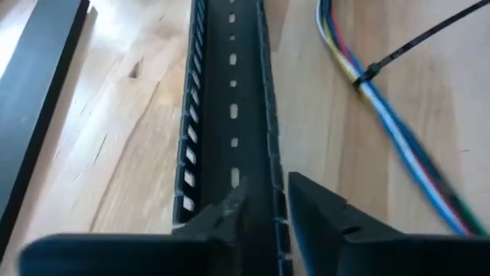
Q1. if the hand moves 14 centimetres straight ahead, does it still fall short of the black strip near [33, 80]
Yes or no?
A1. No

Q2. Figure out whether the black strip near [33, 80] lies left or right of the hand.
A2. Left

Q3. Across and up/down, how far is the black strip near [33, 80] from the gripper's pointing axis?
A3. Left: 18.8 centimetres, up: 3.3 centimetres

